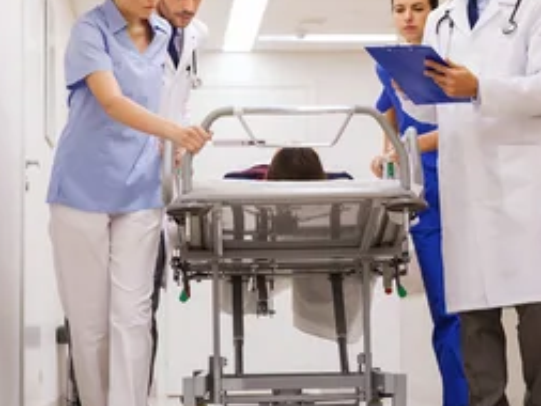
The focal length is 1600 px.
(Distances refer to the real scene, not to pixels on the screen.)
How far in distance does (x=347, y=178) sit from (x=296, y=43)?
787 cm

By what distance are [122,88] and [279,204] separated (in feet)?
2.35

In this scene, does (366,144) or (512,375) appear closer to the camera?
(512,375)

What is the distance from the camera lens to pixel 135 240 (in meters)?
4.73

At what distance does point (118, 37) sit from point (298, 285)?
4.39 ft

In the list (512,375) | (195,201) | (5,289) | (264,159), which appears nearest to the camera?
(195,201)

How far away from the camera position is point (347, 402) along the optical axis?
5.25 metres

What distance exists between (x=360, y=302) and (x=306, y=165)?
1.71 ft

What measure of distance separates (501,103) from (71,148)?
1.27m

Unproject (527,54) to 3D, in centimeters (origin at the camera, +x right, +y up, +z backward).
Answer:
(76, 44, -469)

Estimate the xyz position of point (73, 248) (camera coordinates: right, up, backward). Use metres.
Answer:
(-0.57, -0.13, -4.75)

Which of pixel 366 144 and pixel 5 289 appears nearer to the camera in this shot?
pixel 5 289

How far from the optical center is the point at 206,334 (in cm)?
1261

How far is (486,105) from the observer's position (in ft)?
14.6

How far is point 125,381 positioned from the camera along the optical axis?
464 cm

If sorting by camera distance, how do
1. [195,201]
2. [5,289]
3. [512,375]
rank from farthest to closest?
[512,375] > [5,289] > [195,201]

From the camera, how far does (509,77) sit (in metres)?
4.48

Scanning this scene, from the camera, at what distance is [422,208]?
176 inches

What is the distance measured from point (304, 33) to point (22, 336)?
639cm

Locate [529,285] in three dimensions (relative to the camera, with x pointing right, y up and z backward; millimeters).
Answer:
(733, -234, -4499)

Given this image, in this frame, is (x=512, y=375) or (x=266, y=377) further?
(x=512, y=375)

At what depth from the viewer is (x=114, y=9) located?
485 centimetres

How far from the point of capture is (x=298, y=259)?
4.99 meters
